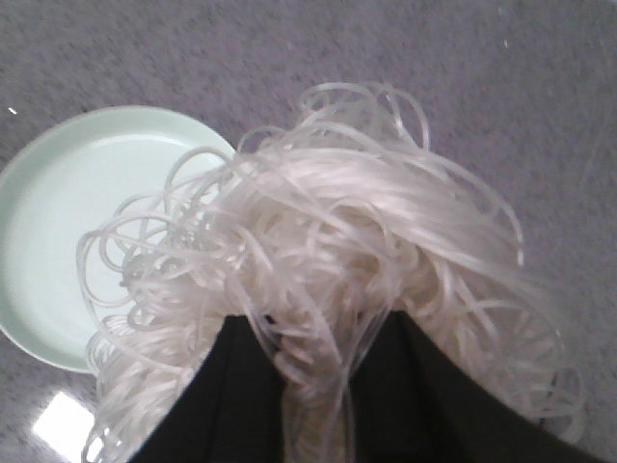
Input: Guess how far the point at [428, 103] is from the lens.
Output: It's 15.4 in away.
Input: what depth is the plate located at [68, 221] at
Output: Estimated at 13.0 in.
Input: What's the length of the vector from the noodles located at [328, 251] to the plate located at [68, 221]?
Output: That's roughly 10.6 in.
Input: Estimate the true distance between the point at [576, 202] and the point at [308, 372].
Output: That's roughly 12.8 in.
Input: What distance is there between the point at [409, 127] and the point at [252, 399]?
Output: That's roughly 12.9 in.
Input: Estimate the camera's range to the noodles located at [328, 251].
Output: I'd estimate 4.8 in.
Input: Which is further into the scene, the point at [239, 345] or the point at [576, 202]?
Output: The point at [576, 202], it's more distant.
